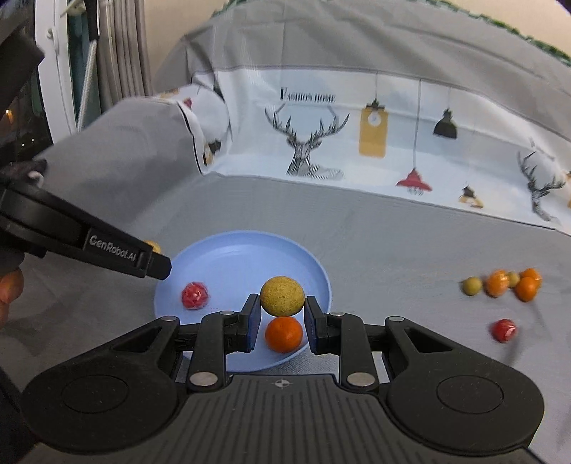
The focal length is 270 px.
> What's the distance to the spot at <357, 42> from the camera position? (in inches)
Looks like 18.2 inches.
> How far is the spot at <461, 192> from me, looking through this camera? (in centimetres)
50.0 centimetres from the camera.
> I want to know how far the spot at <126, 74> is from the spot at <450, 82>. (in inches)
About 40.4 inches.
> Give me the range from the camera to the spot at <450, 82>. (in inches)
Close to 16.9 inches.
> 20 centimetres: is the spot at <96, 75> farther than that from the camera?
Yes
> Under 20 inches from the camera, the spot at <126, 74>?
No
